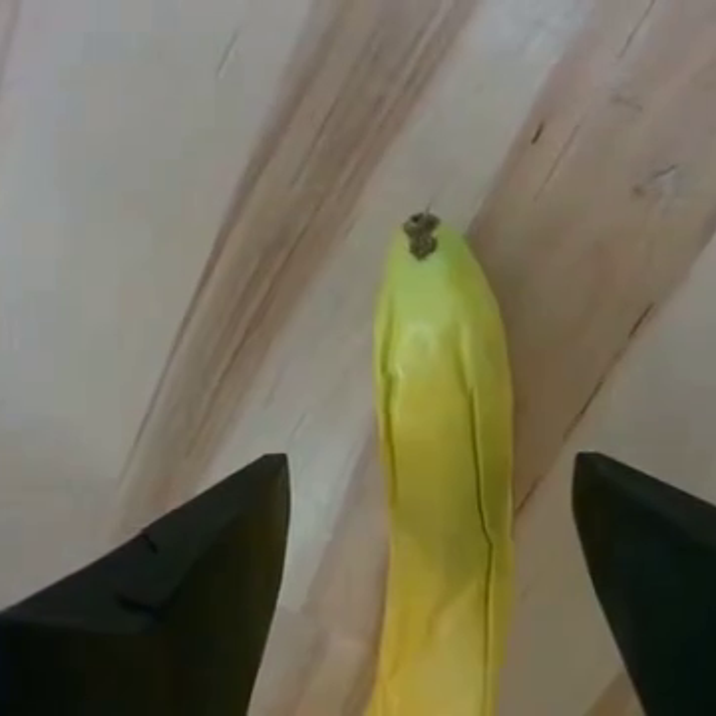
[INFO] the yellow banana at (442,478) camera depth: 10.9 centimetres.
